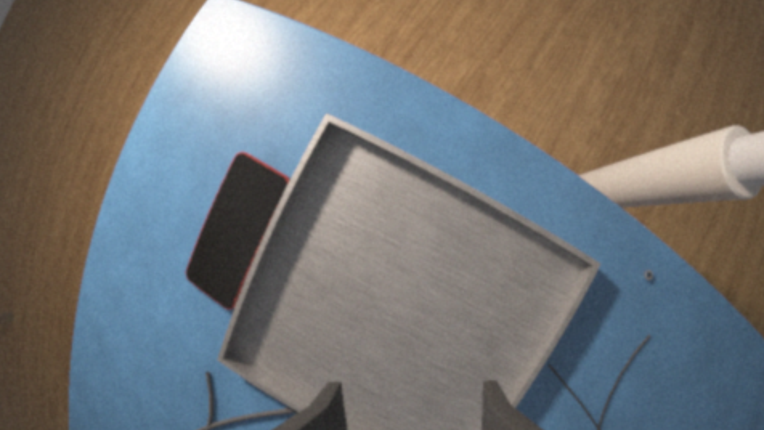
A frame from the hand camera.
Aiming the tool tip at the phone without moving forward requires 7.6 inches left and 2.5 inches up.
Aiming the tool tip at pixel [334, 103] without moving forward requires 3.5 inches left and 7.3 inches up.
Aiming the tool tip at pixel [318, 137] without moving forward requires 3.8 inches left and 5.8 inches up.
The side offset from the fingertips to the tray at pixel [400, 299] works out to 0.9 inches left.
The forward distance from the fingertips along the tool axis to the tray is 8.0 inches.
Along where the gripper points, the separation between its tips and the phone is 8.0 inches.
